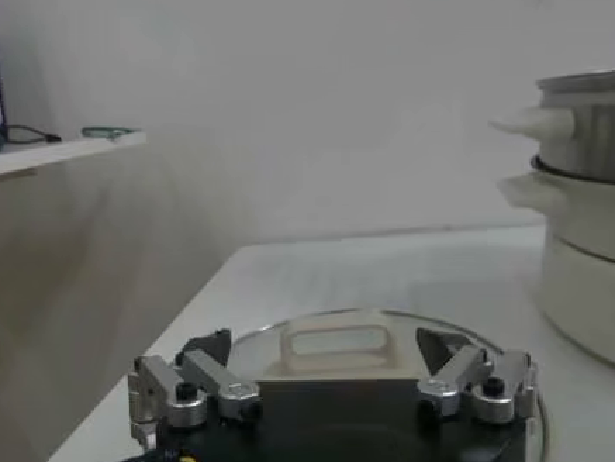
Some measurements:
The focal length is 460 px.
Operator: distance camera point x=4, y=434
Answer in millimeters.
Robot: 1028 millimeters
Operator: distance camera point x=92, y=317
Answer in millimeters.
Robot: 899 millimeters
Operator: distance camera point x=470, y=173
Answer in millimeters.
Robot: 713 millimeters
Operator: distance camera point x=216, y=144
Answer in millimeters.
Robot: 764 millimeters
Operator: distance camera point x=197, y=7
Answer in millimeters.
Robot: 708 millimeters
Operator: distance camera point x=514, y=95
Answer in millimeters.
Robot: 672 millimeters
